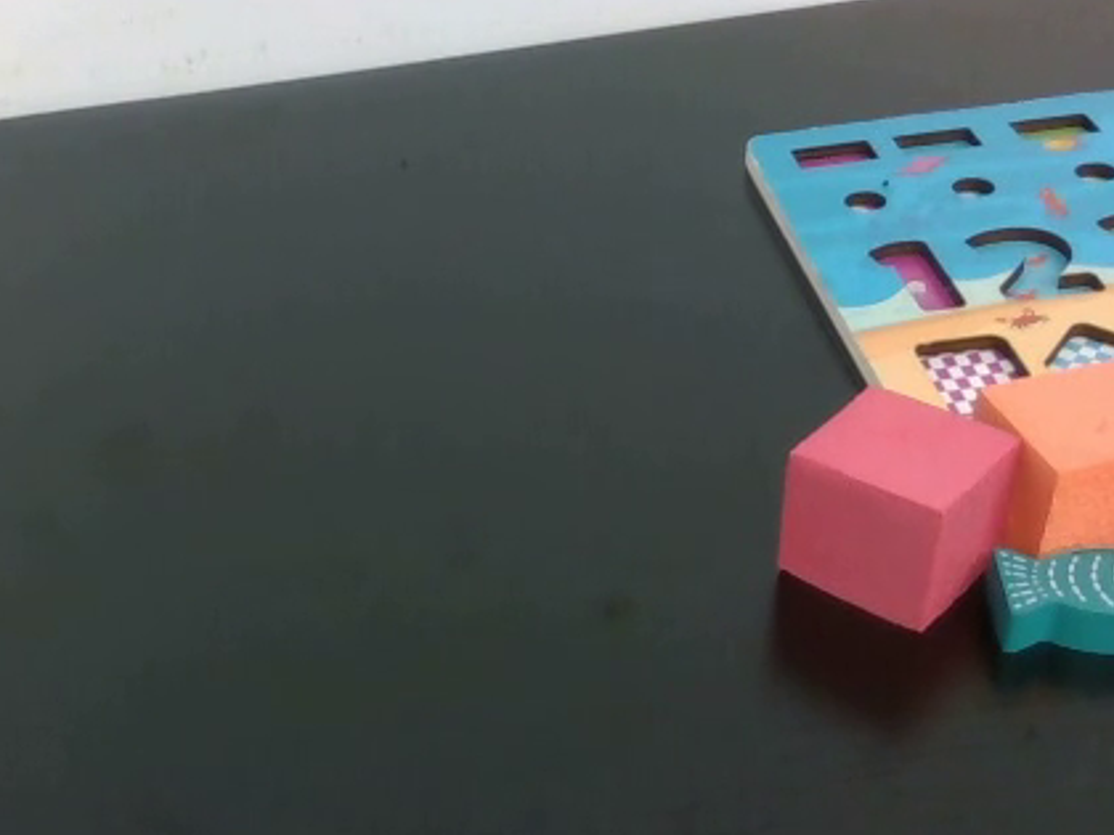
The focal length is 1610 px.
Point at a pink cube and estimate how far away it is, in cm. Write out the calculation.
Position in the image: (897, 507)
Endpoints: (787, 469), (996, 545)
Size in pixels = √((996 - 787)² + (545 - 469)²) = 222 px
Actual size ≈ 5.0 cm
Distance from the camera = focal length · actual size / size in pixels = 1610 · 5.0 / 222 = 36.3 cm
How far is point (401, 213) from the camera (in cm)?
54.0
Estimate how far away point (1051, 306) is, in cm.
45.0
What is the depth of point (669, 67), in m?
0.604
